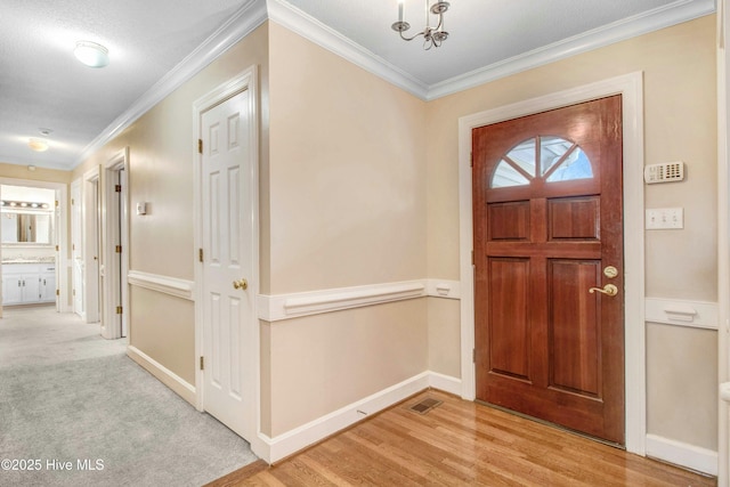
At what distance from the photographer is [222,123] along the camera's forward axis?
230 cm

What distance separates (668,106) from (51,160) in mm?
7530

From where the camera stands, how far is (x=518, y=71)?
2.49 metres

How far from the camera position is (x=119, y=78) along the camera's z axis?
2791 mm

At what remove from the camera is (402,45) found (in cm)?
233

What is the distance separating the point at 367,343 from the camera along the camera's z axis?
250 cm

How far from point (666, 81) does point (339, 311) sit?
2.34 m

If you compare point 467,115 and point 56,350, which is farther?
point 56,350

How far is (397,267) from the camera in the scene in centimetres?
274

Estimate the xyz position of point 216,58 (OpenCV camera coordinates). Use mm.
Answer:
(-1001, -1243, 2350)

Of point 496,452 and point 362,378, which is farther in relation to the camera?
point 362,378

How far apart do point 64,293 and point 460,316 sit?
22.3ft

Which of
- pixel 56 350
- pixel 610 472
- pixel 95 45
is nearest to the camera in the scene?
pixel 610 472

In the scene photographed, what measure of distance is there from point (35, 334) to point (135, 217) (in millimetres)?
2756

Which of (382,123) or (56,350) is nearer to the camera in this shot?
(382,123)

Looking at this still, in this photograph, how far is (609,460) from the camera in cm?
194

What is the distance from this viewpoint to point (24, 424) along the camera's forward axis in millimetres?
2311

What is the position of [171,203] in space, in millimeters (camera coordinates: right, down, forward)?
(-1583, -327, 2861)

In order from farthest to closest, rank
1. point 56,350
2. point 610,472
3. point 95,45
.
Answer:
point 56,350, point 95,45, point 610,472

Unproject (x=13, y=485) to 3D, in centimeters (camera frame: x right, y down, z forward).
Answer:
(-174, 120, 173)

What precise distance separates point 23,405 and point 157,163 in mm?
2079

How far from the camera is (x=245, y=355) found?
209 centimetres

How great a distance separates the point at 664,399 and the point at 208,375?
111 inches
